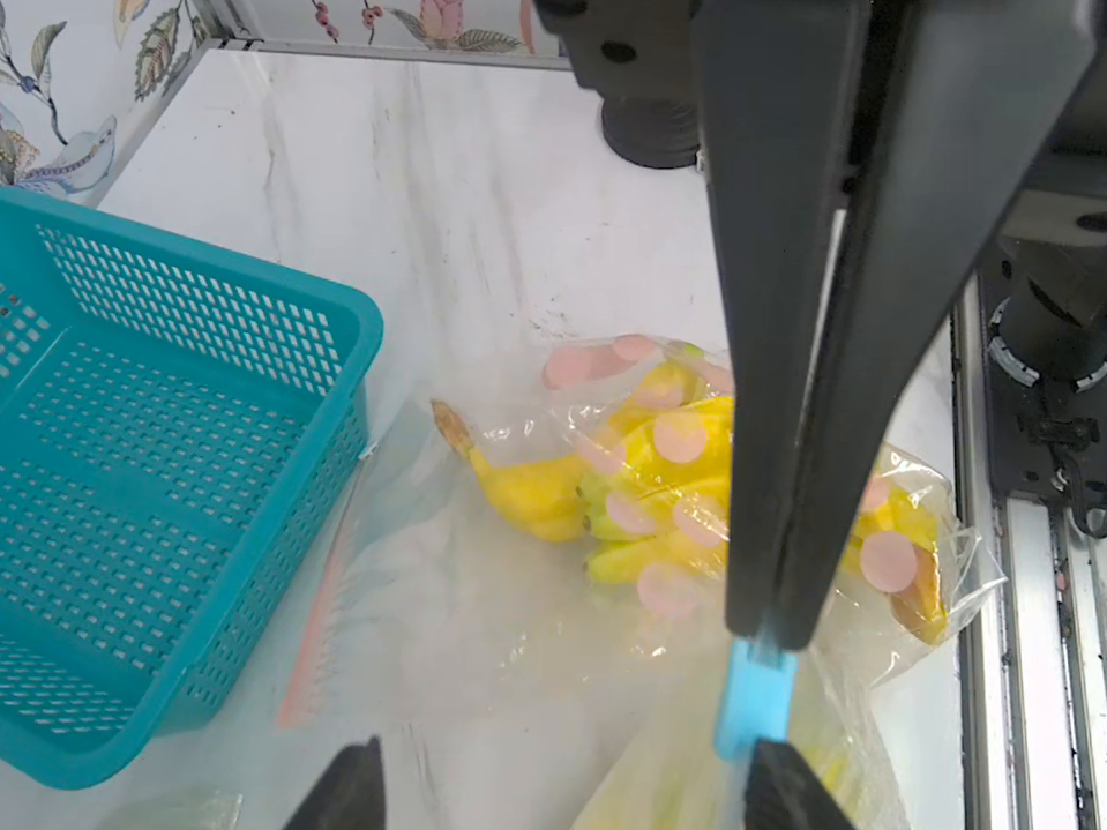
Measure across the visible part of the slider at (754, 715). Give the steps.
Real span ≈ 1.5 cm
Opposite edges: (746, 760), (768, 645)
Apparent span = √((768 - 746)² + (760 - 645)²) = 117 px
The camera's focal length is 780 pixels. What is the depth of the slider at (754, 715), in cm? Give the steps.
Depth = focal length × real span / apparent span = 780 × 1.5 / 117 = 10.0 cm
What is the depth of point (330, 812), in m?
0.08
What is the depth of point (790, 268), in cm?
9.0
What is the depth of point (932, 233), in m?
0.09
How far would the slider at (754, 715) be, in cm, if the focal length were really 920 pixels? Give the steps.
Depth = focal length × real span / apparent span = 920 × 1.5 / 117 = 11.8 cm
